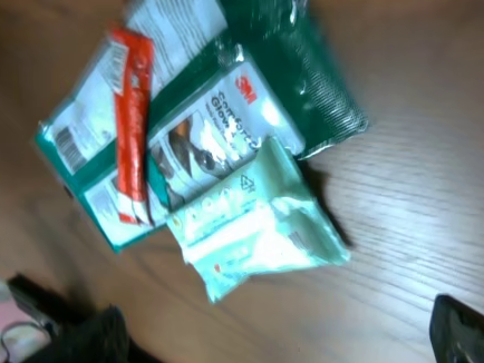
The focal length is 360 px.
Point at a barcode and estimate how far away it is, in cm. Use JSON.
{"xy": [67, 148], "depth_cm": 32.7}
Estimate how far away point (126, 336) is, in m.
0.100
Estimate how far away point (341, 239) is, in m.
0.225
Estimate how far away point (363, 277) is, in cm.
22.8
